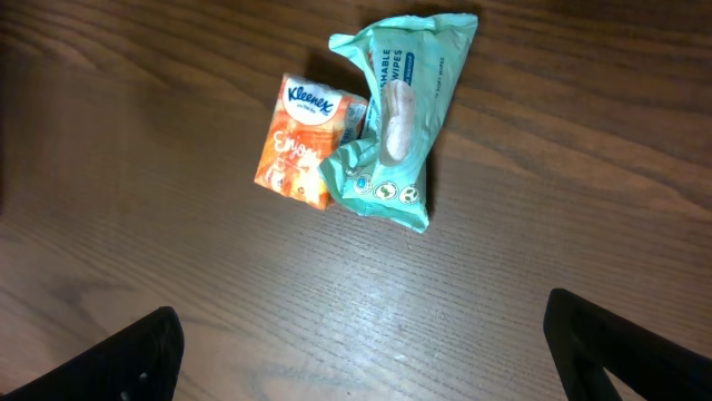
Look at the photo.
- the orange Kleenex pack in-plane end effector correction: 2.1 cm left, 2.6 cm up
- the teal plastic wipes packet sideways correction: 2.9 cm right
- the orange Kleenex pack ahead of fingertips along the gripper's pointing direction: 14.0 cm
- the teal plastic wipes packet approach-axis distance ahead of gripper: 13.5 cm
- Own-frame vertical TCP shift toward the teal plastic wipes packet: up
